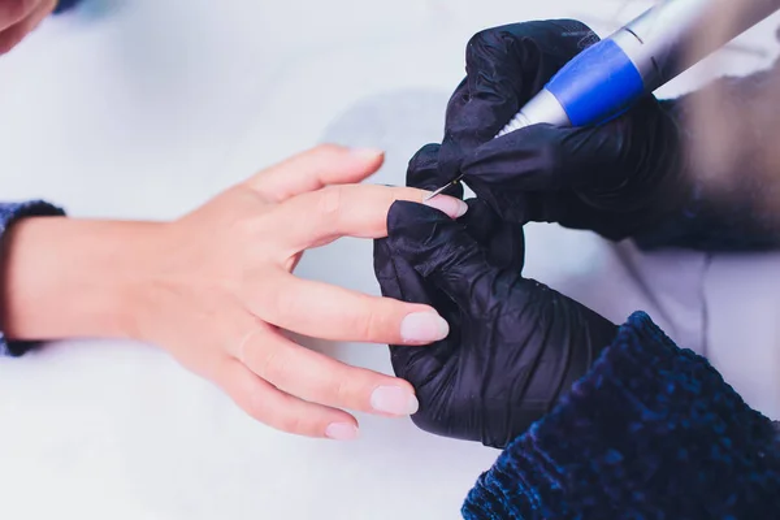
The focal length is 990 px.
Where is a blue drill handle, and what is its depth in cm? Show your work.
Pixel: (597, 85)
Opposite edges: (558, 102), (635, 65)
Size in pixels = sqrt((635 - 558)^2 + (102 - 65)^2) = 85 px
True size: about 3.1 cm
Distance = focal length * true size / size in pixels = 990 * 3.1 / 85 = 36.1 cm
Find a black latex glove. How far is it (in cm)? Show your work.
Pixel: (481, 317)
Opposite edges: (411, 164), (533, 421)
Size in pixels = sqrt((533 - 411)^2 + (421 - 164)^2) = 284 px
True size: about 10.7 cm
Distance = focal length * true size / size in pixels = 990 * 10.7 / 284 = 37.3 cm
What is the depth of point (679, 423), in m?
0.336
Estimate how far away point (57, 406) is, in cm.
45.4
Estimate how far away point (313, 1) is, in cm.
52.7
